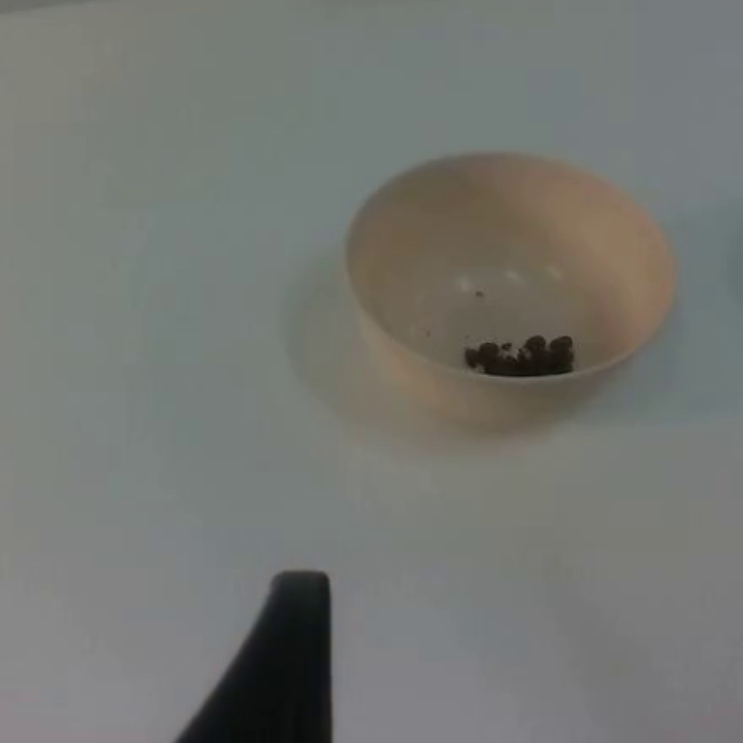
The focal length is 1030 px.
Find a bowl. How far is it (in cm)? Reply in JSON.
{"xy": [492, 245], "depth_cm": 52.7}
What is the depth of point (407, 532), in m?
0.448
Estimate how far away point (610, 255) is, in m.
0.498
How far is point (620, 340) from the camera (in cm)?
48.4
